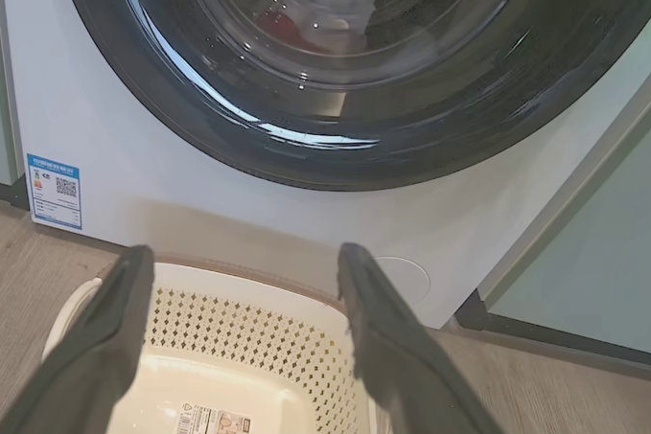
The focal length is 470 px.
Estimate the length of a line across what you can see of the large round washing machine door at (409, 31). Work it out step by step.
Physical size ≈ 46.0 cm
Edges: (87, 31), (640, 31)
Size in pixels = 640 - 87 = 553 px
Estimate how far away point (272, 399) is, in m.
0.560
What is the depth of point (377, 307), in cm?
8.0
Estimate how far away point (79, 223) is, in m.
0.650
